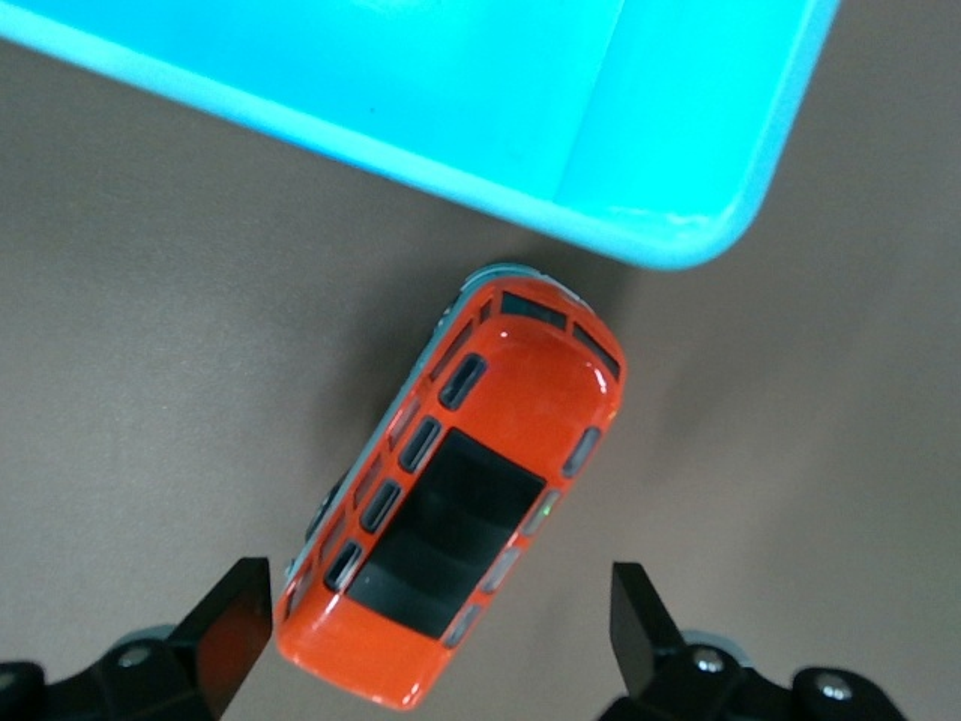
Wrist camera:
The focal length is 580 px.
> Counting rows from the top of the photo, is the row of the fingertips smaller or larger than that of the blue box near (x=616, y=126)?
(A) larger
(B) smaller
A
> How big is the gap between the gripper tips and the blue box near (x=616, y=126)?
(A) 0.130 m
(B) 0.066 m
A
